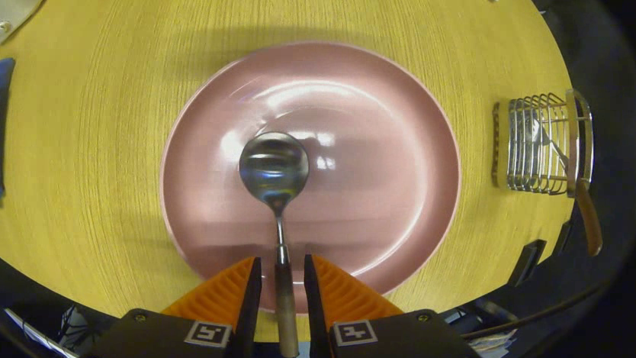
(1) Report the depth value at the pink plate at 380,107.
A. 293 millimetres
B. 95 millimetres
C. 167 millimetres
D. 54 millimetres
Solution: C. 167 millimetres
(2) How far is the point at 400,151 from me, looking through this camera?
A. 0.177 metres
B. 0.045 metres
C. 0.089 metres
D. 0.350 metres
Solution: A. 0.177 metres
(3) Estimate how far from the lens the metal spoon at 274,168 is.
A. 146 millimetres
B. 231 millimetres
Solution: A. 146 millimetres
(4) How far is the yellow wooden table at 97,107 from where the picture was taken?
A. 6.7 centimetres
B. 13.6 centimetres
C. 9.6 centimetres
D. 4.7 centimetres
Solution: B. 13.6 centimetres
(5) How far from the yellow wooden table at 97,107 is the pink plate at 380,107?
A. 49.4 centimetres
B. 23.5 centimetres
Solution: B. 23.5 centimetres
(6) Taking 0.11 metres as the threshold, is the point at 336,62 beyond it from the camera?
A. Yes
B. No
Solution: A. Yes
